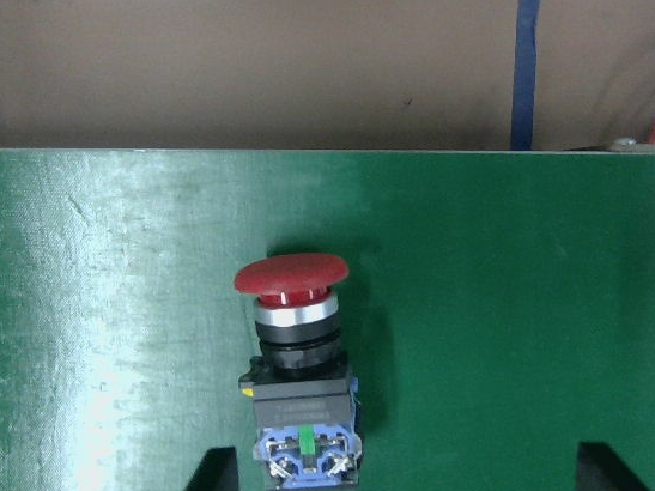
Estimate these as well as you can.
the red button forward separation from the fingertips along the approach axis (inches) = 1.0
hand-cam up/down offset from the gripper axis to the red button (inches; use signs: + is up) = 1.9
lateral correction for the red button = left
